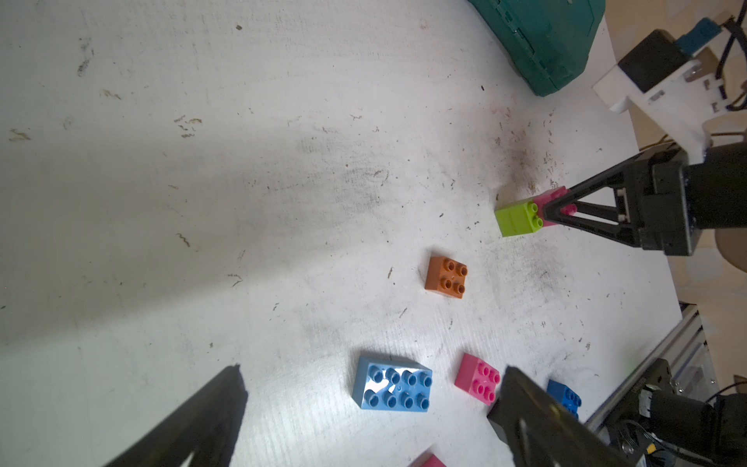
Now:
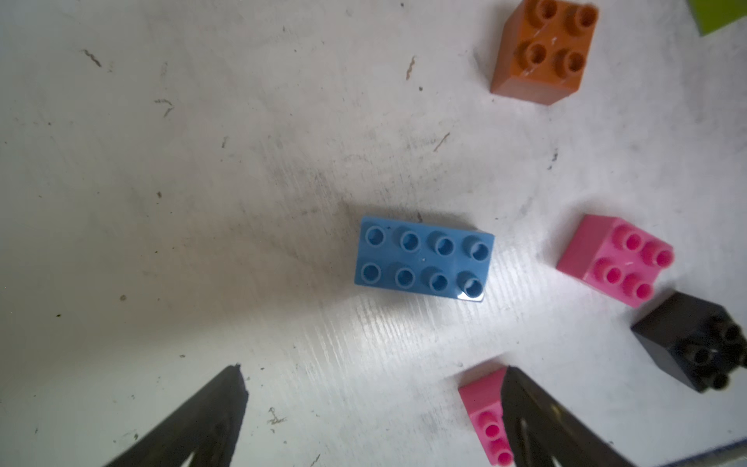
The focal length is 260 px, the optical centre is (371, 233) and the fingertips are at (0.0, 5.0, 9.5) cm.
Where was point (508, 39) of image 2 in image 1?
[434, 269]
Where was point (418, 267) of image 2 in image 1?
[398, 394]
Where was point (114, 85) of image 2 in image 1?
[196, 260]
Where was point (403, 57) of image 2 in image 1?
[387, 266]
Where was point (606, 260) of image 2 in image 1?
[476, 381]
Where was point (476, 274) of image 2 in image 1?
[425, 395]
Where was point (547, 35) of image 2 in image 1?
[451, 275]
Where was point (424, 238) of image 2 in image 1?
[401, 375]
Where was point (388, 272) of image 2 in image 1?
[384, 399]
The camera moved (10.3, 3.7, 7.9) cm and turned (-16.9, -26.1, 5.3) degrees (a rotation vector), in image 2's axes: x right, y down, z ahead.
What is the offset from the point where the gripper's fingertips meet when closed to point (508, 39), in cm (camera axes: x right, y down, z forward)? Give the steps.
Same point in image 1: (434, 269)
Lens distortion: small, but non-square pixels can throw off triangulation
Depth by eye: about 12.0 cm
Right of the camera: about 6.3 cm
Down from the camera: about -8.4 cm
Offset = (right, down, depth) - fingertips = (6.3, -8.4, 12.0) - (0.0, 5.0, 9.5) = (6.3, -13.4, 2.5) cm
Between the fingers? no
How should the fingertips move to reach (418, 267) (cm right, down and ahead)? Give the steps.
Same point in image 1: (398, 394)
Lens distortion: small
Corrected for the turn = (398, 394) rotated by (16.9, 26.1, -5.3) degrees = (534, 310)
Parallax in x = 534 - 418 = 116 px
Pixels from centre = 534 - 371 = 163 px
Depth = (focal length * move right - pixels from centre * move ahead) / parallax = (260 * 10.3 - 163 * 7.9) / 116 = (2678 - 1287.7) / 116 = 1390.3 / 116 = 12.0 cm
Right of the camera = (x - centre x) * depth / focal length = (418 - 371) * 12.0 / 260 = 2.2 cm
Down from the camera = (y - centre y) * depth / focal length = (267 - 233) * 12.0 / 260 = 1.6 cm
Offset = (right, down, depth) - fingertips = (2.2, 1.6, 12.0) - (0.0, 5.0, 9.5) = (2.2, -3.4, 2.5) cm
Between the fingers? no
